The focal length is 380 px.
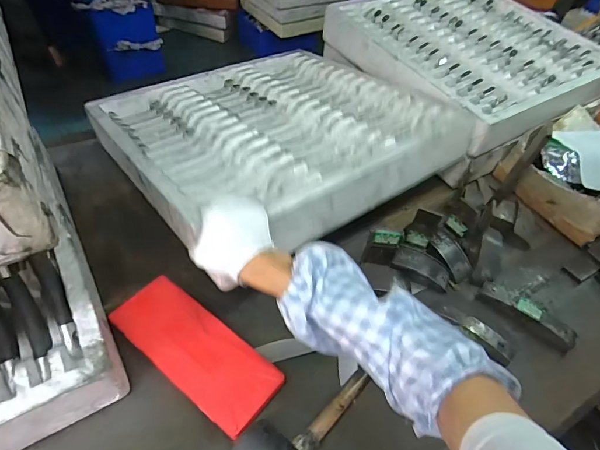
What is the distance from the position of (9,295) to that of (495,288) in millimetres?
717

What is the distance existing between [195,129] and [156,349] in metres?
0.40

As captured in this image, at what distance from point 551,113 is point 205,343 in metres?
0.82

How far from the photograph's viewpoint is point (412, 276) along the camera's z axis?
2.224 feet

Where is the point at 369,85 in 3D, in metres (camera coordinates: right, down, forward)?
(0.150, -0.300, 0.828)

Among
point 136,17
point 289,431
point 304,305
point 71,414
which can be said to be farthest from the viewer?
point 136,17

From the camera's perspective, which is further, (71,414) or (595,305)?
(595,305)

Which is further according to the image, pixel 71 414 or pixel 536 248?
pixel 536 248

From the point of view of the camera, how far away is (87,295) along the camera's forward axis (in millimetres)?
521

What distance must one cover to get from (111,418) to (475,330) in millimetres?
527

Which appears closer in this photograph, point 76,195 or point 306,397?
point 306,397

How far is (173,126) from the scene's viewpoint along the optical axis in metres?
0.77

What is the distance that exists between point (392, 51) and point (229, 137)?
0.44 metres

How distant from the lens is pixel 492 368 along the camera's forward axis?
33.8 centimetres

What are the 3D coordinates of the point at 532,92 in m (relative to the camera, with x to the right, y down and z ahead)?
(0.483, -0.275, 0.774)

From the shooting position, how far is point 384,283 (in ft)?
2.06

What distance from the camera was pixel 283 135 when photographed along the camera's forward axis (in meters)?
0.74

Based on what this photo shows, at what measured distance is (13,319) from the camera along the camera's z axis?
0.51 m

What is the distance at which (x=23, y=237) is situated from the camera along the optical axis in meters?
0.30

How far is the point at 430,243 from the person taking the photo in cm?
68.2

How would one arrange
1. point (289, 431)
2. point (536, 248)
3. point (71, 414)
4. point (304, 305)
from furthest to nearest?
1. point (536, 248)
2. point (289, 431)
3. point (71, 414)
4. point (304, 305)

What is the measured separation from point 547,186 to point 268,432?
677 millimetres

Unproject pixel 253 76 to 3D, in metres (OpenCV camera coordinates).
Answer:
(-0.106, -0.346, 0.912)
